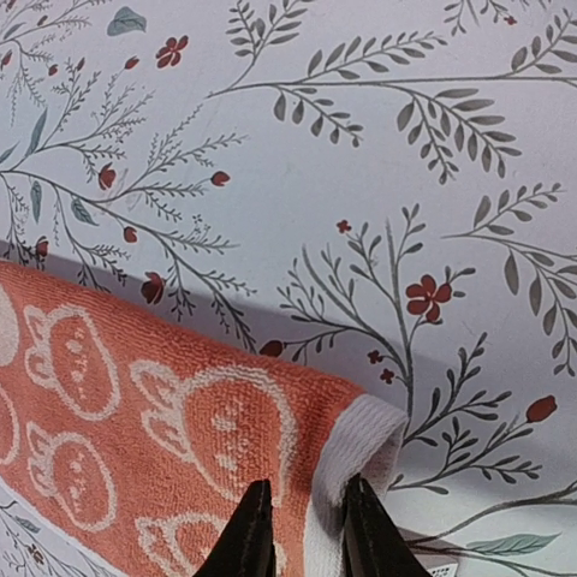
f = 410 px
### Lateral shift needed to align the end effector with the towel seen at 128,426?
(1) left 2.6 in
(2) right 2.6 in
(1) left 2.6 in

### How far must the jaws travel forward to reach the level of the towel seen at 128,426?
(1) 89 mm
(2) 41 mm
(2) 41 mm

